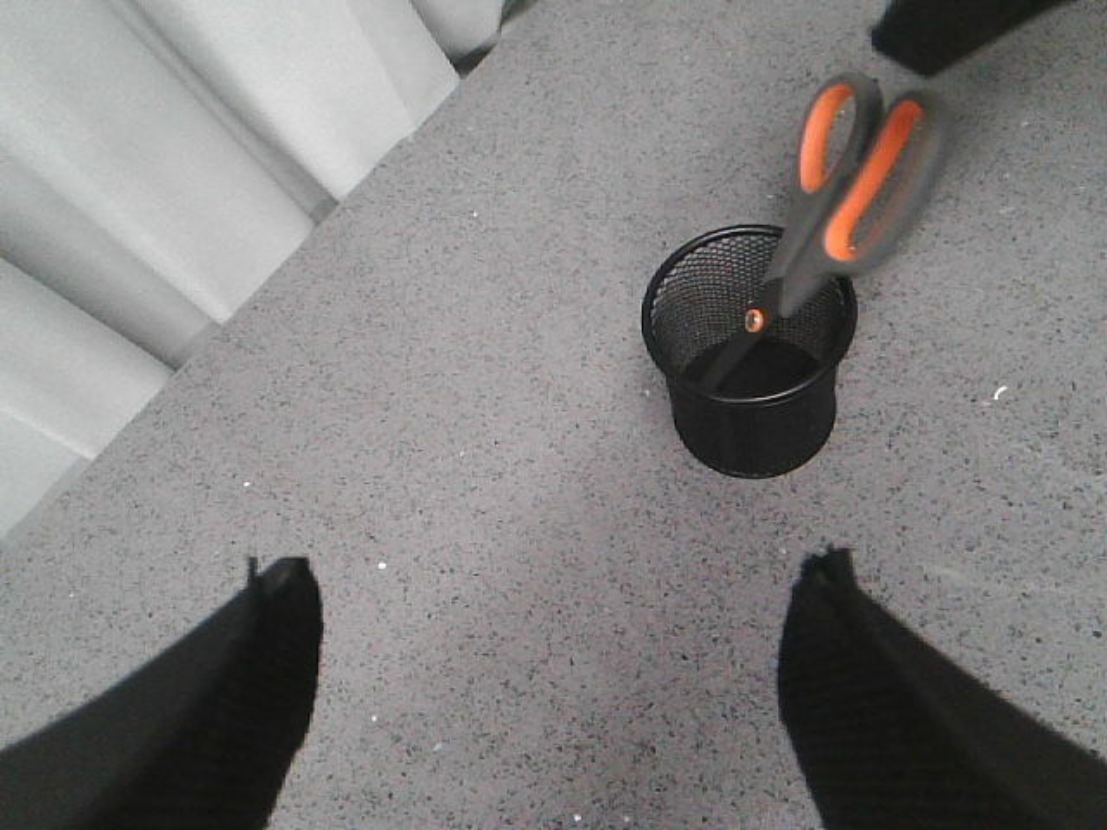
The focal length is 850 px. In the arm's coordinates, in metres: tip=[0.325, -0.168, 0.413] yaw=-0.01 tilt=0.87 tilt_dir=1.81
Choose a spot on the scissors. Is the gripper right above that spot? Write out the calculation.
Scissors: at (874, 189)
Where the gripper would land: (718, 762)
Error right in the image ≈ 0.081 m
Error up in the image ≈ 0.192 m
Image right, in the arm's axes = (cos(yaw), sin(yaw)) = (cos(-0.01), sin(-0.01)) = (1.000, -0.010)
Image up, in the arm's axes = (-sin(yaw), cos(yaw)) = (0.010, 1.000)
Move = error right × image right + error up × image up = 0.081 × (1.000, -0.010) + 0.192 × (0.010, 1.000) = (0.083, 0.191) m
Target = tip + move = (0.325, -0.168) + (0.083, 0.191) = (0.408, 0.023) m
Length of the move = √(0.083² + 0.191²) = 0.208 m
Lined up (within 0.02 m)? 0.208 ≥ 0.02, so no
